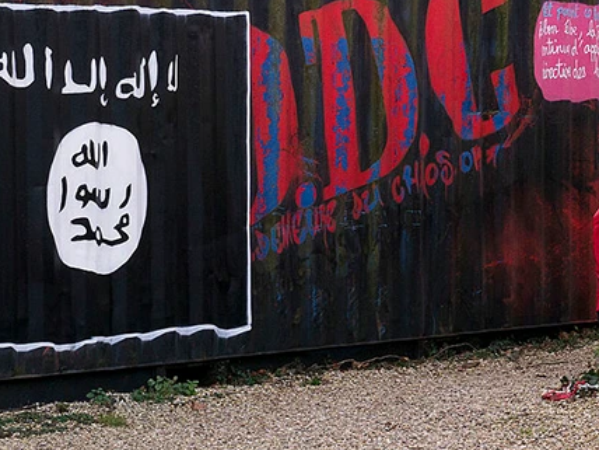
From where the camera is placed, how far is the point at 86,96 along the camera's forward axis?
936 centimetres

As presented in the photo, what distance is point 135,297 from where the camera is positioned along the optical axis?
9629 millimetres

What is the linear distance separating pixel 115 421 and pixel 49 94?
175 cm

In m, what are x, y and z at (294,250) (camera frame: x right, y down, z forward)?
(-0.03, 0.15, 10.40)

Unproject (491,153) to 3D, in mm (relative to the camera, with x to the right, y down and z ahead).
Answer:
(1262, -468, 11352)

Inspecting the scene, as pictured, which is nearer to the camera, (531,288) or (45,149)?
(45,149)

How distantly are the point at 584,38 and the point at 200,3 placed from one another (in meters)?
3.20

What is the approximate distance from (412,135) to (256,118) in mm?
1230

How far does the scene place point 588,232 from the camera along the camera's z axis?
1193 cm

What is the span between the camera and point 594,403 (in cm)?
913

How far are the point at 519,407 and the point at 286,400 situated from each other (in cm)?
133

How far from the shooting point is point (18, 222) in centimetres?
915

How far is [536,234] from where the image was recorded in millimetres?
11614

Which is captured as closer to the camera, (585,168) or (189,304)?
(189,304)

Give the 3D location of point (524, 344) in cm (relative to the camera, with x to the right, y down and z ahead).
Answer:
(151, 80, 1164)

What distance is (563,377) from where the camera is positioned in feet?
32.6

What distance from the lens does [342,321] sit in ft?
34.9

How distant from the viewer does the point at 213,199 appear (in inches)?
393

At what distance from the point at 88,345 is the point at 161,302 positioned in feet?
1.71

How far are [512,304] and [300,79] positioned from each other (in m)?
2.27

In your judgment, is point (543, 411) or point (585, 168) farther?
point (585, 168)
